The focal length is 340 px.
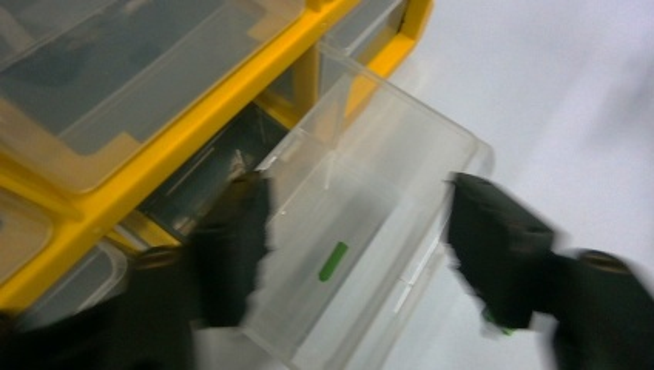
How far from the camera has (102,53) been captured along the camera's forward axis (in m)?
0.082

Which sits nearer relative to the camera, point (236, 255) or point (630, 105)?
point (236, 255)

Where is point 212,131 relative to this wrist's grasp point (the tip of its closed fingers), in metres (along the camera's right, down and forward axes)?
(-0.054, -0.028, 0.015)

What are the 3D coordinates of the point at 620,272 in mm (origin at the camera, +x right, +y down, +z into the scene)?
(56, 16, 63)

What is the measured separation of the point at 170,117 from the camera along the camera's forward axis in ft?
0.375

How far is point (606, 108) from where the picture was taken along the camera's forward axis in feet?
0.942

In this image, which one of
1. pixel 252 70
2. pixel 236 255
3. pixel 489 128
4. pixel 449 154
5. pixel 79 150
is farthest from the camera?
pixel 489 128

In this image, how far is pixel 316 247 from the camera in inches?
8.83

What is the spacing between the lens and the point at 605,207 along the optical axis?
25.0 centimetres

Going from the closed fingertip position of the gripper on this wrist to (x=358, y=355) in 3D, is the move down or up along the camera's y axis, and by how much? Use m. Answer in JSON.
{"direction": "down", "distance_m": 0.048}

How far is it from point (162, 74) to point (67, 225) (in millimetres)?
54

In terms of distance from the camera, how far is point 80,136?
0.299 feet

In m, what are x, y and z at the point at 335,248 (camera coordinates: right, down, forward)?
(0.005, 0.037, 0.195)

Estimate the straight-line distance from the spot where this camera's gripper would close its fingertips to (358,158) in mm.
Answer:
125

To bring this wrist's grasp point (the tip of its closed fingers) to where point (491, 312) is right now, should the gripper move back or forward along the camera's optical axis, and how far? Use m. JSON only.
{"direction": "back", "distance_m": 0.038}

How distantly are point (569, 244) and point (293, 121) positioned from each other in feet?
0.702

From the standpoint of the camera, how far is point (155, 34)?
0.301 ft

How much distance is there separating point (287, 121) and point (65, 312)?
0.159 m

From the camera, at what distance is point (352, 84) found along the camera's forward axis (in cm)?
16.1

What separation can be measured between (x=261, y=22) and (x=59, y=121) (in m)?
0.074

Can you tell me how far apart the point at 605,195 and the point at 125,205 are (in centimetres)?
31.5

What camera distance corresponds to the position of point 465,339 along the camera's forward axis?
8.18 inches

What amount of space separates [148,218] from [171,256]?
0.530 feet

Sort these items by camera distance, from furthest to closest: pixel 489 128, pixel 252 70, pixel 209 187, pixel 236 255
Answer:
pixel 489 128 → pixel 209 187 → pixel 252 70 → pixel 236 255

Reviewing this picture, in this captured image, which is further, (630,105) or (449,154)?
(630,105)

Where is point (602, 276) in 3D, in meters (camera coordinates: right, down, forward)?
(0.051, 0.017, 0.062)

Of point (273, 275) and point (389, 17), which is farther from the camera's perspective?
point (389, 17)
